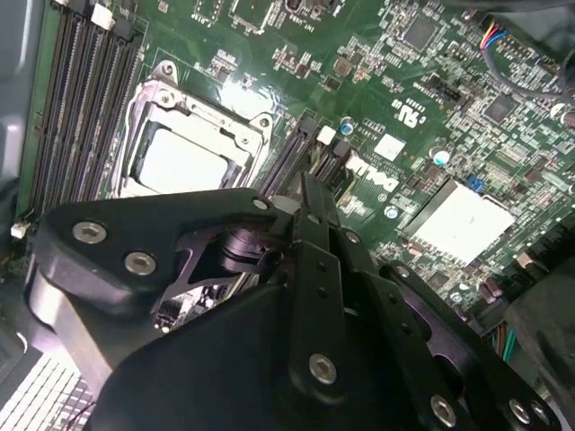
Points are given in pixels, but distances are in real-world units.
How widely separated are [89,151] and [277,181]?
112 millimetres

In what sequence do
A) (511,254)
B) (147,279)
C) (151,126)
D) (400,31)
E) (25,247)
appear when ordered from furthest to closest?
(25,247), (511,254), (151,126), (400,31), (147,279)

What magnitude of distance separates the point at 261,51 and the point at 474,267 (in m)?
0.188

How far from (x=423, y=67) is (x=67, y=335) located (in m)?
0.179

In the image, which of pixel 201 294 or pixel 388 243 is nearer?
pixel 388 243

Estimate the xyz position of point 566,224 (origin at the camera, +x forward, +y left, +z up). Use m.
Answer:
(0.212, -0.169, -0.007)

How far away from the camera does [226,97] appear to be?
0.187 m

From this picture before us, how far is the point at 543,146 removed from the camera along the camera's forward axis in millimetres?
190

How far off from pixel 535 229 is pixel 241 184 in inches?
7.21

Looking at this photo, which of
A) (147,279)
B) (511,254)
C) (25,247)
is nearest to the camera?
(147,279)

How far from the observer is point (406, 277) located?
0.119 metres

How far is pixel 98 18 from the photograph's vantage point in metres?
0.154

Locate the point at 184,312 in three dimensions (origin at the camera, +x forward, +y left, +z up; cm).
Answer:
(27.4, 7.8, -7.7)

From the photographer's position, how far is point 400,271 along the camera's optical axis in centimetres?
12.1

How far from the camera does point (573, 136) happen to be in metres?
0.187

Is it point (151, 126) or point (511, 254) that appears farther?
point (511, 254)

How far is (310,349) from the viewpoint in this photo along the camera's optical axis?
6.6 centimetres

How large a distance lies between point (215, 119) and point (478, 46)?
13.4 cm

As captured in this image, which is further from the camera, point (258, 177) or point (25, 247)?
point (25, 247)

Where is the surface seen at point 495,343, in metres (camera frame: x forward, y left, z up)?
(0.233, -0.138, -0.086)

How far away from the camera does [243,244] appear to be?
0.369 ft

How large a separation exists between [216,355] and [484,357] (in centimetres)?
7.5

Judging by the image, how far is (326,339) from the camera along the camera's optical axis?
71mm
